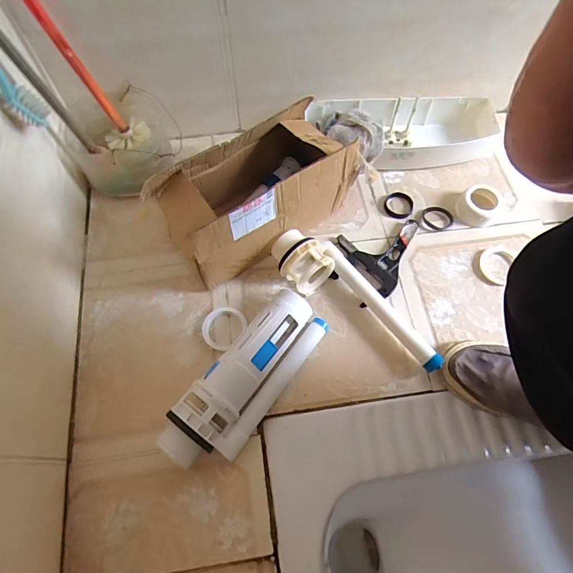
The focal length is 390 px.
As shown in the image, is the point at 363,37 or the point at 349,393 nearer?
the point at 349,393

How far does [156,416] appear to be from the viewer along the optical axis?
1.911ft

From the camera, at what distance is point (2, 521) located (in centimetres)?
41.7

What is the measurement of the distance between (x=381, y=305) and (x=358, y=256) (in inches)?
4.21

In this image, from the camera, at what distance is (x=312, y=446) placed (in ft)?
1.87

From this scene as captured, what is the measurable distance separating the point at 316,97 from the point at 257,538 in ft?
2.51

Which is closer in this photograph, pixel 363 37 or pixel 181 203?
pixel 181 203

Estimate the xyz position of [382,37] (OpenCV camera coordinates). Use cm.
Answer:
(17.2, -44.7, 69.9)

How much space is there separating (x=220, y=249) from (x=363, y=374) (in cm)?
29.5

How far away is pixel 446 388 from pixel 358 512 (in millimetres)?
262

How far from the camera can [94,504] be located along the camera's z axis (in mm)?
530

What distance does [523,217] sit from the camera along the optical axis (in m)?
0.75

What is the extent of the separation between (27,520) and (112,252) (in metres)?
0.41

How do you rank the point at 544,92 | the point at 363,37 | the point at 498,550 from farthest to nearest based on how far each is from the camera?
1. the point at 363,37
2. the point at 498,550
3. the point at 544,92

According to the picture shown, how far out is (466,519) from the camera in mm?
635

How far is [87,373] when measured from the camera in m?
0.60

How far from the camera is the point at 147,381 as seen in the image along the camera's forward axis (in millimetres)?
599

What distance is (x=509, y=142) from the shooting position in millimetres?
309

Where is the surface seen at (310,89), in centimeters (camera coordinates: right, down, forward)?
(4.7, -38.4, 76.0)

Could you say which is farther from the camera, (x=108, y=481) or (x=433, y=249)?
(x=433, y=249)

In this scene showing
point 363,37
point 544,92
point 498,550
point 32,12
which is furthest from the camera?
point 363,37

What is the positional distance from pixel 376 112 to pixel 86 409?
2.458 ft

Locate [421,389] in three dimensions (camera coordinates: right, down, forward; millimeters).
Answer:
(210, 160, 606)
